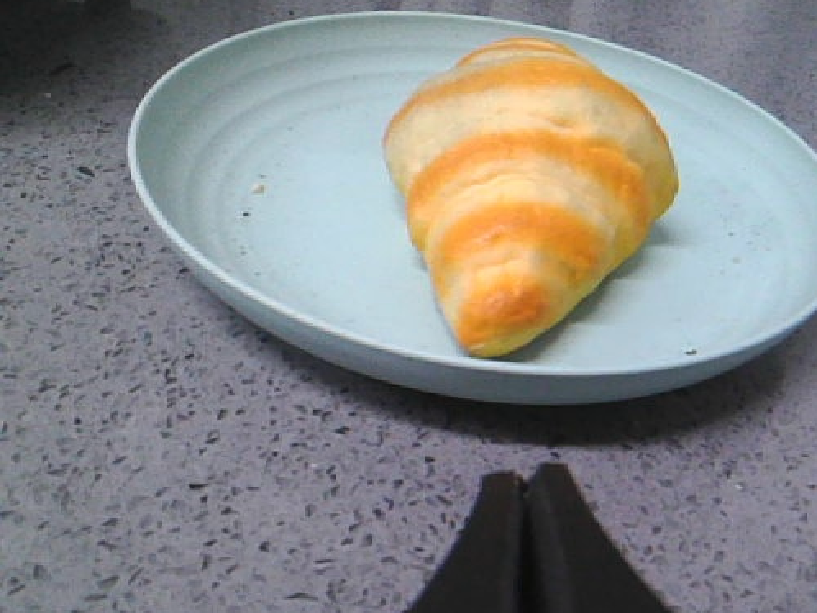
Project the fingertip-to-bread at (532,166) vector onto the approach axis: how long is it?
A) 60 millimetres
B) 195 millimetres
C) 352 millimetres
D) 108 millimetres
D
Is the gripper pointing at the bread at (532,166) tightly enough, meaning within 23 millimetres?
A) No
B) Yes
A
